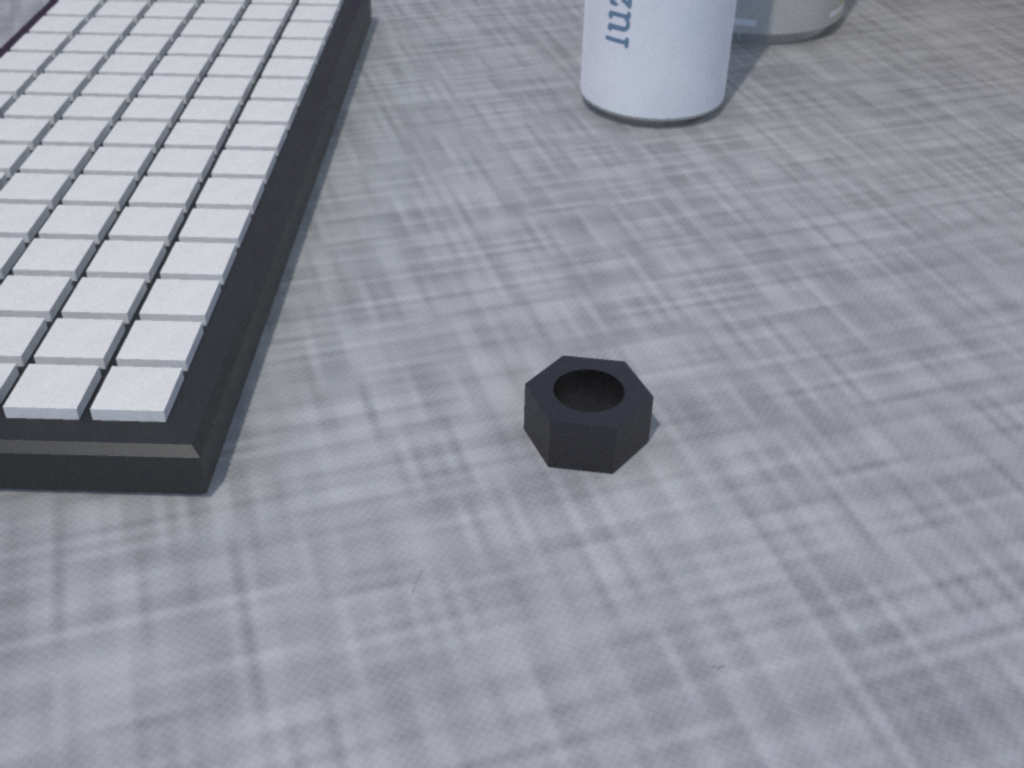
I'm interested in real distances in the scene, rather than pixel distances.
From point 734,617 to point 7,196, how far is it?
0.235 meters

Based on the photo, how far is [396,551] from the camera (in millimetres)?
242

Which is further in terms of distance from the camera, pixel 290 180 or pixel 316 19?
pixel 316 19

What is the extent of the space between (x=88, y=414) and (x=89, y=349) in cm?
2.1

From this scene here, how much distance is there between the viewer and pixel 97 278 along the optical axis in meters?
0.295

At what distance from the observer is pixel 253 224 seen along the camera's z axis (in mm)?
325

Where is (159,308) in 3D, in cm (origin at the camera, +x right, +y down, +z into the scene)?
(-8.6, -1.8, 28.4)

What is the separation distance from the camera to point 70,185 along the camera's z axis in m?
0.342

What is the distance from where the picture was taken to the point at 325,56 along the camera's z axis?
1.403ft

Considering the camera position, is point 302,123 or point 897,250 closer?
point 897,250

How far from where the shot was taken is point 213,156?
35.7 cm

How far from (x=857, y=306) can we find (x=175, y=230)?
190 mm

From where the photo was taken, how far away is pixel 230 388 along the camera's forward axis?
0.271 metres

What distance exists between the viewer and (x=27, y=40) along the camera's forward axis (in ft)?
1.403

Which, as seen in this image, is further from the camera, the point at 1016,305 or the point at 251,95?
the point at 251,95

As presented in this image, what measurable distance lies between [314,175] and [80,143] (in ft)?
0.236

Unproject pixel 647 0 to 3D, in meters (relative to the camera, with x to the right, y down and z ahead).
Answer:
(0.045, -0.127, 0.386)
